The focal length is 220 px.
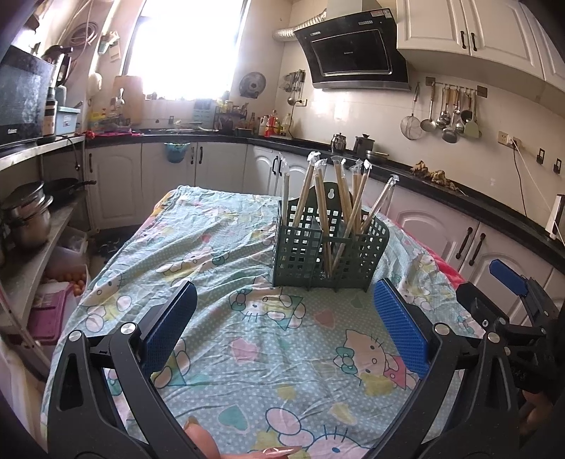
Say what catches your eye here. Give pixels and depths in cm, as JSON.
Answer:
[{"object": "pale blue cartoon-cat cloth", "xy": [247, 353], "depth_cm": 21.4}]

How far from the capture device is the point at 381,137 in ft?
4.29

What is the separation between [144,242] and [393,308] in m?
0.43

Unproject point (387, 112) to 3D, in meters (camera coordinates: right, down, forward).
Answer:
(0.725, -0.773, 1.229)

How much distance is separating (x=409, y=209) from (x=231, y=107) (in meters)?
1.83

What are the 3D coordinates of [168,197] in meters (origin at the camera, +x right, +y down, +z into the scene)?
(-0.349, -0.083, 0.600)

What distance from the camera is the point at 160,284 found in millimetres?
286

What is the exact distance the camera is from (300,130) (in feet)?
6.32

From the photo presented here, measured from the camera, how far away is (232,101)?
1.87 m

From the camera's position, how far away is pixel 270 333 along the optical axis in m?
0.24

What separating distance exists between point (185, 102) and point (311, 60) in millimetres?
1185

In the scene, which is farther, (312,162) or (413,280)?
(413,280)

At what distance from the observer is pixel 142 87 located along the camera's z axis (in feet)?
4.28

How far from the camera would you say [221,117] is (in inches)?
72.18

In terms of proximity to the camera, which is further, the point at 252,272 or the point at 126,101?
the point at 126,101

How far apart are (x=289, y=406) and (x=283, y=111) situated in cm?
231.6

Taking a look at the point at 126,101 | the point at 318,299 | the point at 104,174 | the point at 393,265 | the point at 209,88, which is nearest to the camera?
the point at 318,299

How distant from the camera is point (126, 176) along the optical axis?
1153 millimetres
